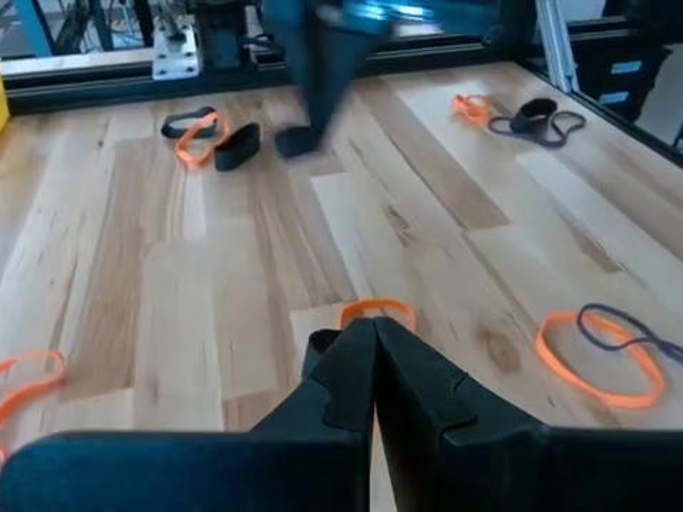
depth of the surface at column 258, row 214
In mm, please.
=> ~351 millimeters
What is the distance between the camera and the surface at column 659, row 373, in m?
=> ~0.244 meters
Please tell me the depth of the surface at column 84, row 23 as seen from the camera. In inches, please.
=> ~84.7 inches
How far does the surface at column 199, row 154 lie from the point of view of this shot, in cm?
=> ~41.3 centimeters
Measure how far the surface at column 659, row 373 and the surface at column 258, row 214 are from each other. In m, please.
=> ~0.272 meters
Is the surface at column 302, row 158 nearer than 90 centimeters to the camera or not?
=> Yes
